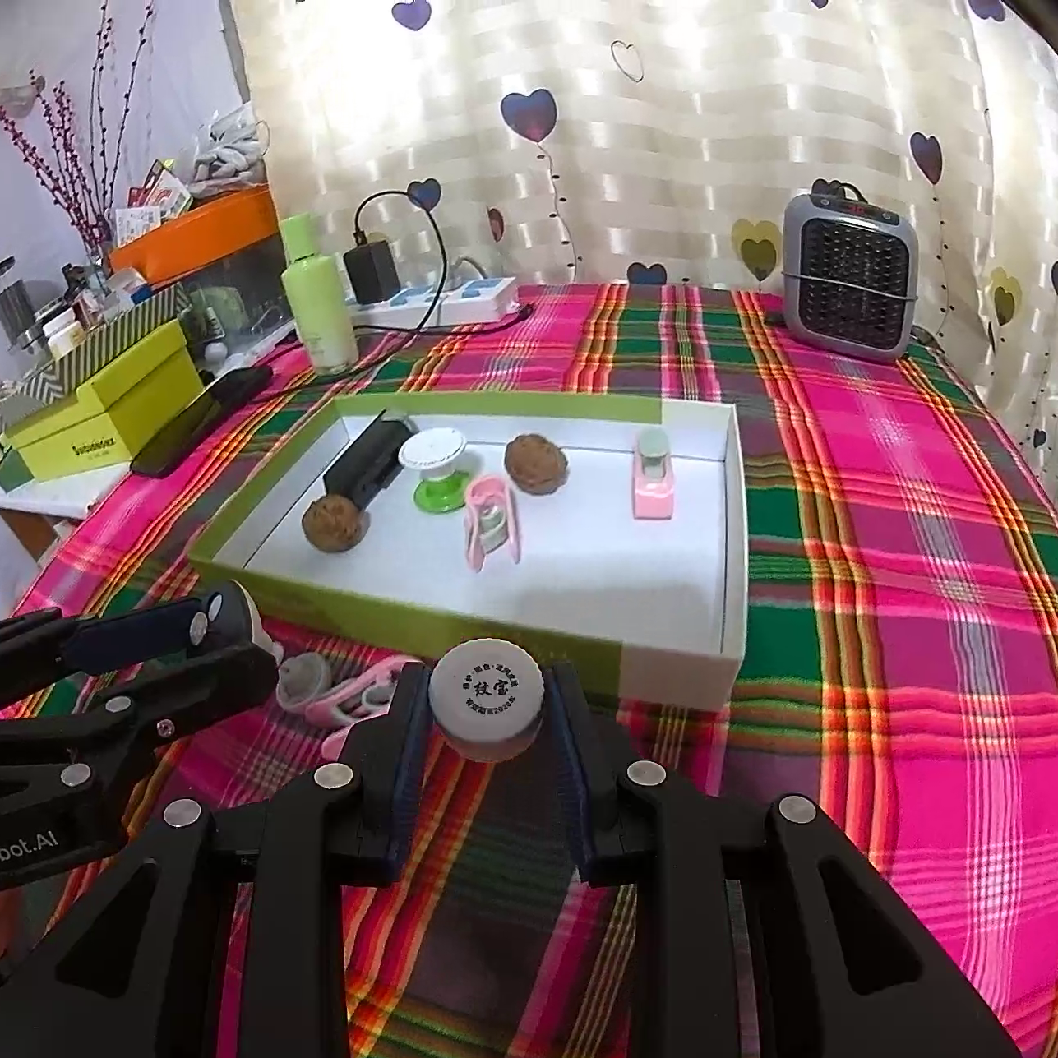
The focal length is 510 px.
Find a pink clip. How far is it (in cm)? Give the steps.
Location: (492, 517)
Edges: (465, 524), (517, 522)
Size in pixels = √((517 − 465)² + (524 − 522)²) = 52 px
Actual size ≈ 2.3 cm
Depth = focal length × actual size / size in pixels = 510 × 2.3 / 52 = 22.6 cm
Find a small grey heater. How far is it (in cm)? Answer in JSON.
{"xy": [848, 254], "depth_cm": 25.8}
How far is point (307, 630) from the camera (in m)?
0.217
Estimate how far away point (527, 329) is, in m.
0.421
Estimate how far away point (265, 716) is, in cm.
18.9
